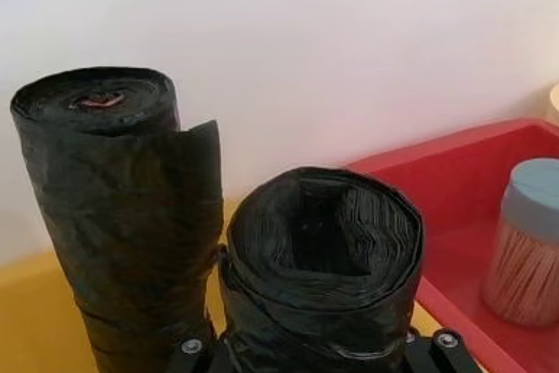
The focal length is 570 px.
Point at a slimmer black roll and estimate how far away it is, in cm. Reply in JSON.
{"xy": [127, 185], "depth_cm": 15.6}
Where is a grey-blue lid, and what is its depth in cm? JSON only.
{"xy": [556, 201], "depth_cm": 26.9}
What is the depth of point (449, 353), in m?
0.14
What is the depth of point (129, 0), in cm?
23.3
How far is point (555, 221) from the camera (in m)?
0.27
